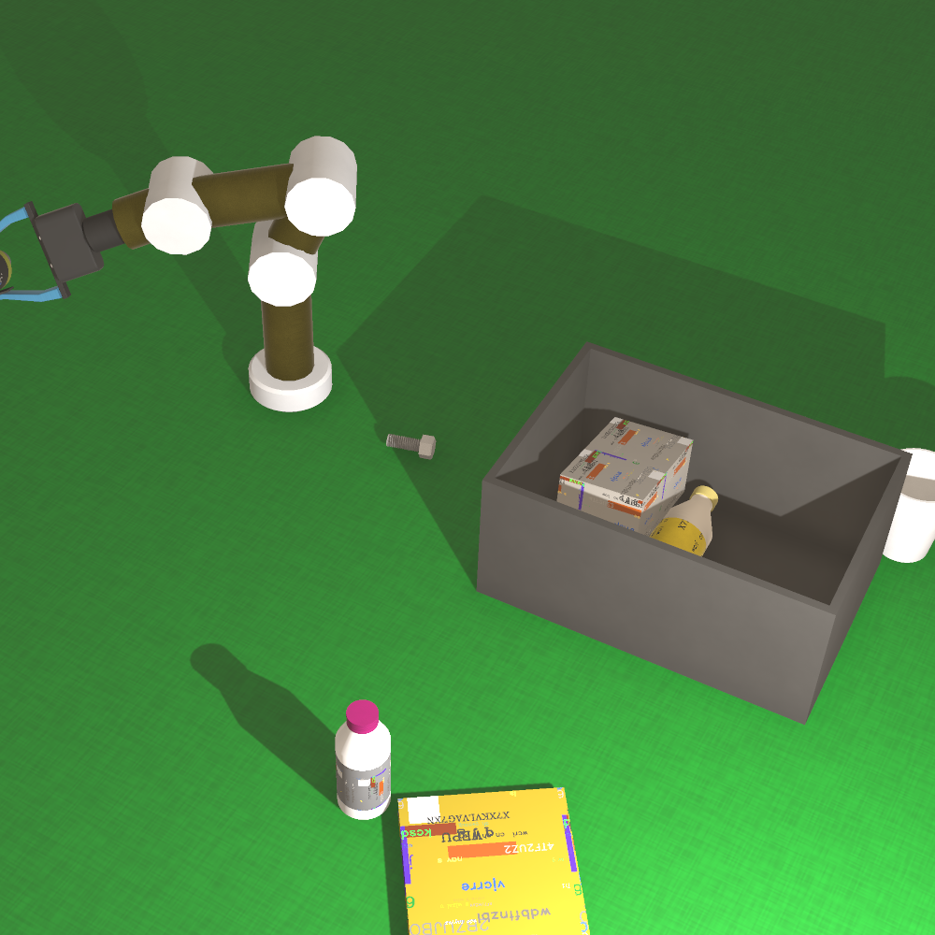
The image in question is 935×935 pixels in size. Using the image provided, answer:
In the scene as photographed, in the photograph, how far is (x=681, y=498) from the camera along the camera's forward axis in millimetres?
1906

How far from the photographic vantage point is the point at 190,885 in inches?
59.65

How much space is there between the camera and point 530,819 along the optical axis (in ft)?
5.10

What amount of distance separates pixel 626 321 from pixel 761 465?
39.6 centimetres

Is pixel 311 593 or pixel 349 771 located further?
pixel 311 593

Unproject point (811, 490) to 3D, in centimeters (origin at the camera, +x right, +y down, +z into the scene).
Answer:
(38.2, 2.5, 181.3)

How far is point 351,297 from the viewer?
7.115ft

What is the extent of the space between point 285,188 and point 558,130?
786 millimetres

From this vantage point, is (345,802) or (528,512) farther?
(528,512)

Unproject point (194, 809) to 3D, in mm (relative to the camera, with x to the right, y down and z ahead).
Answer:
(-265, 331, 1576)

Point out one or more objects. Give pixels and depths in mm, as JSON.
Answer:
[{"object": "box", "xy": [627, 475], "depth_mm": 1743}, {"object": "bolt", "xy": [414, 444], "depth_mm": 1938}]

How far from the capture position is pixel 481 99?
8.349ft

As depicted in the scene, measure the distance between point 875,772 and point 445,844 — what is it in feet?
1.46

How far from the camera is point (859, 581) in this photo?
5.490ft

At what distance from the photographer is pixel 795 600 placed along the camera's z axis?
5.154 feet

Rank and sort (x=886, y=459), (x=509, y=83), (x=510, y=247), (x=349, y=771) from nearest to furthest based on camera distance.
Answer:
(x=349, y=771) → (x=886, y=459) → (x=510, y=247) → (x=509, y=83)

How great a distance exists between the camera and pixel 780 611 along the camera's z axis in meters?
1.59

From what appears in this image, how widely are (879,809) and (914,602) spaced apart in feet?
0.95
